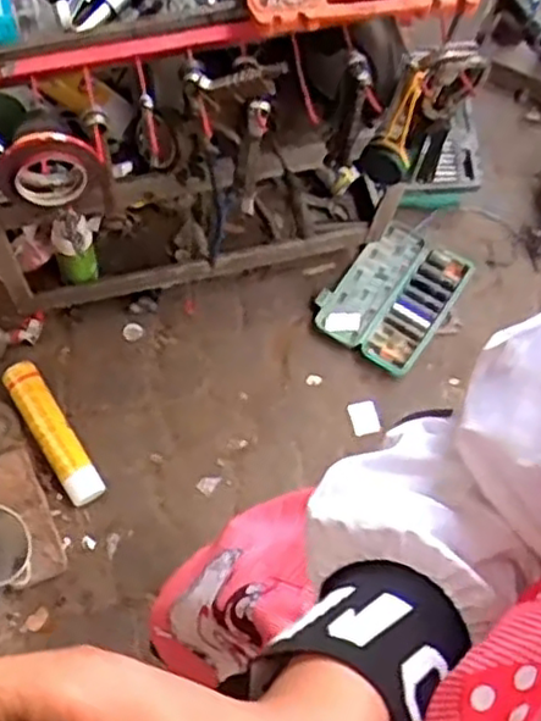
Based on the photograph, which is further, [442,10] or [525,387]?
[442,10]

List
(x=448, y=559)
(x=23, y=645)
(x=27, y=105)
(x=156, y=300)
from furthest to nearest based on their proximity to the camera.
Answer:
(x=156, y=300)
(x=23, y=645)
(x=27, y=105)
(x=448, y=559)

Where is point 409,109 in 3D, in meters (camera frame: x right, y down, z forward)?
(0.163, -0.300, 1.027)

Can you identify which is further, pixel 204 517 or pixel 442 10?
pixel 204 517

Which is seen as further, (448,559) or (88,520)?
(88,520)

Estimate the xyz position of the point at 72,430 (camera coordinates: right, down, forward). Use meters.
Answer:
(-0.365, 0.129, 1.464)

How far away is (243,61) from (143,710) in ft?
2.692

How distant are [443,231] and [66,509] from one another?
903 millimetres

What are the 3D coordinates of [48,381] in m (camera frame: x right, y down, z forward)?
(-0.426, 0.041, 1.522)

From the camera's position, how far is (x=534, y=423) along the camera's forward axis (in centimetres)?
30.9

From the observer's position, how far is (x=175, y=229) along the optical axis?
4.939 feet

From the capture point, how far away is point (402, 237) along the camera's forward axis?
1.671m

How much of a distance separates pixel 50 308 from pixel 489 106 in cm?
91.8

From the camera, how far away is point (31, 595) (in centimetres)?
138.5

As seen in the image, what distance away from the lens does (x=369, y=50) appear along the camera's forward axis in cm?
107.7

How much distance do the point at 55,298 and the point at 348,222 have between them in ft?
1.821

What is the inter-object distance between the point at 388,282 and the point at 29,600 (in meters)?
0.900

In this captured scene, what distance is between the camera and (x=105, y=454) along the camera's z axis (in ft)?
4.885

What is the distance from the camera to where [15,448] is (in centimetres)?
144.7

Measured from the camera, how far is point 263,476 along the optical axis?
151.7cm

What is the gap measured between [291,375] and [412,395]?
23.0 cm

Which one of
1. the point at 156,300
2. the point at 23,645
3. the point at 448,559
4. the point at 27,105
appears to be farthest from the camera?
the point at 156,300

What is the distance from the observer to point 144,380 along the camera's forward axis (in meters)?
1.555
